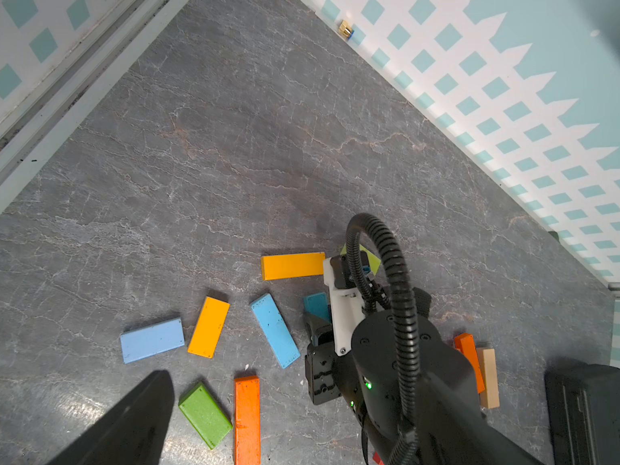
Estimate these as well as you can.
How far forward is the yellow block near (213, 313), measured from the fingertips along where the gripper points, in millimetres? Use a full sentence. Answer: To be level with the yellow block near (213, 313), the gripper must still advance 182 mm.
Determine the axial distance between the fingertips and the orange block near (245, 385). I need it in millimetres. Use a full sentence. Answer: Depth-wise, along the approach, the orange block near (245, 385) lies in front of the fingers by 148 mm.
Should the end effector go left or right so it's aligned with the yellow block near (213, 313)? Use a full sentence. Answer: Horizontally, the yellow block near (213, 313) is offset from the gripper to the left.
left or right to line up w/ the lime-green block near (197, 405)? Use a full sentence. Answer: To center on the lime-green block near (197, 405), the arm must translate left.
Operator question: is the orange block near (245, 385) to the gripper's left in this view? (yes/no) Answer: Yes.
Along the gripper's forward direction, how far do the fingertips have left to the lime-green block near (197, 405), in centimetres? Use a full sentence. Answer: In the pointing direction, the distance still to close between the jaws and the lime-green block near (197, 405) is 12.5 cm.
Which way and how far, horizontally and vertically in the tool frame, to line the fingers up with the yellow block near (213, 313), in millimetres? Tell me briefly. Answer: You'd move 91 mm to the left and 133 mm down.
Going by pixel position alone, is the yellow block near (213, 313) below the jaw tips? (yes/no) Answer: No.
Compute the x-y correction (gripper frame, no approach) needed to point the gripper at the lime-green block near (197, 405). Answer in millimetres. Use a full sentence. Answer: It's 104 mm to the left and 205 mm down in the gripper's frame.
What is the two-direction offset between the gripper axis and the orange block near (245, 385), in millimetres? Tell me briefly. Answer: You'd move 54 mm to the left and 206 mm down.
